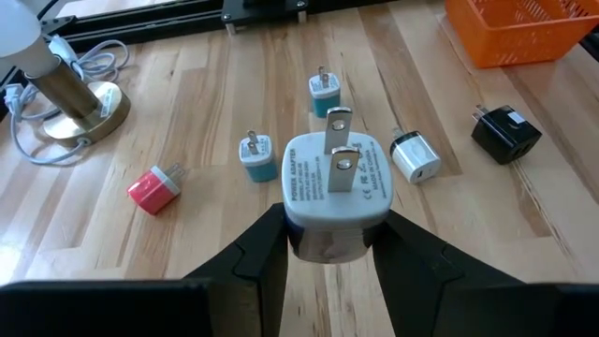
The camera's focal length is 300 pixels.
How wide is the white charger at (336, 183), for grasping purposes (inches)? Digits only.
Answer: 1.1
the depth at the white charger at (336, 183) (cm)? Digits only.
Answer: 7.5
